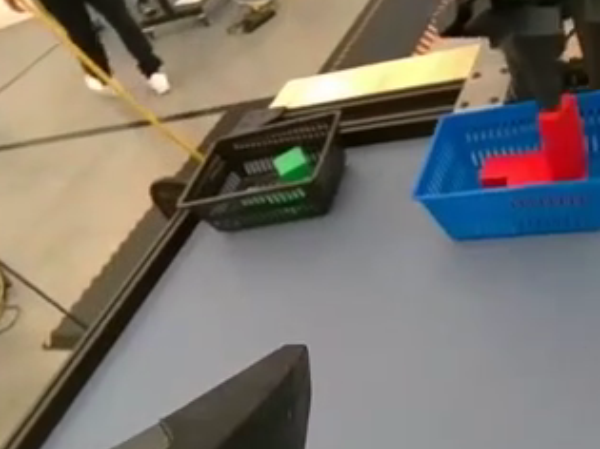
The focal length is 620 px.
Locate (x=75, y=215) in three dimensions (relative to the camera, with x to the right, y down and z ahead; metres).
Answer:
(-1.011, -0.030, 3.055)

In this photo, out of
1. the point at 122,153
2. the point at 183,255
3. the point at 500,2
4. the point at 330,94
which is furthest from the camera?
the point at 122,153

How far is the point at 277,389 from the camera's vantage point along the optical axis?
87 millimetres

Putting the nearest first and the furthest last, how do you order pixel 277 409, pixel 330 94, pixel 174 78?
pixel 277 409, pixel 330 94, pixel 174 78

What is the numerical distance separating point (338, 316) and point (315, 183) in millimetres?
138

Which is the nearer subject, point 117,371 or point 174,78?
point 117,371

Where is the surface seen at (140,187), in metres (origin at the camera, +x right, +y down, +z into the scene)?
(-0.708, -0.160, 2.988)

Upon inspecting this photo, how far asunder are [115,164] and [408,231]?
2997 mm

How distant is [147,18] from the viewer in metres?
4.985

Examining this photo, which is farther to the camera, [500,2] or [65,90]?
[65,90]

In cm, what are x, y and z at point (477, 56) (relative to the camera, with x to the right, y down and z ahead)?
(19.5, -18.5, 67.1)

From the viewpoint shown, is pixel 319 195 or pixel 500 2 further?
pixel 319 195

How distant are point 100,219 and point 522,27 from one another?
9.002 ft

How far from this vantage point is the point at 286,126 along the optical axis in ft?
2.195

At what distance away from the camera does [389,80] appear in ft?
2.421

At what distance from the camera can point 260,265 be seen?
0.594 meters

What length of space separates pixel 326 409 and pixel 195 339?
16.8 cm

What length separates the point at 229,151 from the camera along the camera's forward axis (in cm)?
70.3

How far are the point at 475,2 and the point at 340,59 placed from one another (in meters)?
2.787

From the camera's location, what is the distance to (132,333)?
60.4 cm

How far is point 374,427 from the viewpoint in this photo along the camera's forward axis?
39.5cm

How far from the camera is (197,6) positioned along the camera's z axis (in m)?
4.692

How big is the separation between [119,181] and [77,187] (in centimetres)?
29.3
